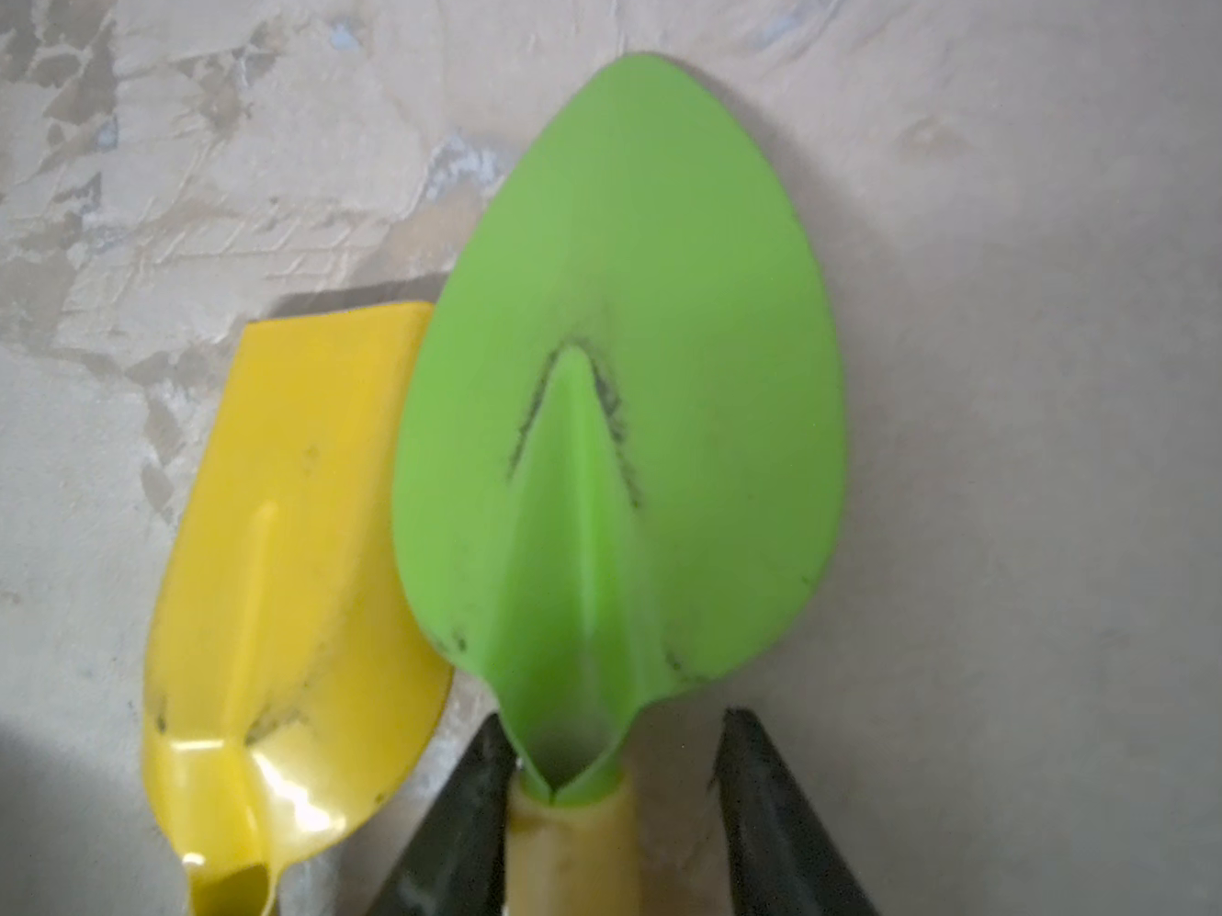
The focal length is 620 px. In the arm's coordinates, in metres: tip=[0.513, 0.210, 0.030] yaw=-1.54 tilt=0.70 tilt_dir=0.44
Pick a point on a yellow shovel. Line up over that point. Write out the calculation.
Yellow shovel: pixel (296, 678)
Spot straight below the gripper: (624, 761)
Offset right in the image ~ -0.046 m
Offset up in the image ~ 0.011 m
Image right, in the arm's axes = (cos(yaw), sin(yaw)) = (cos(-1.54), sin(-1.54)) = (0.031, -1.000)
Image up, in the arm's axes = (-sin(yaw), cos(yaw)) = (1.000, 0.031)
Move = offset right * image right + offset up * image up = -0.046 * (0.031, -1.000) + 0.011 * (1.000, 0.031) = (0.010, 0.046) m
New position = tip + move = (0.513, 0.210) + (0.010, 0.046) = (0.523, 0.256) m
Distance to move = sqrt(0.010**2 + 0.046**2) = 0.047 m
Lined up before the move (within 0.02 m)? 0.047 >= 0.02, so no
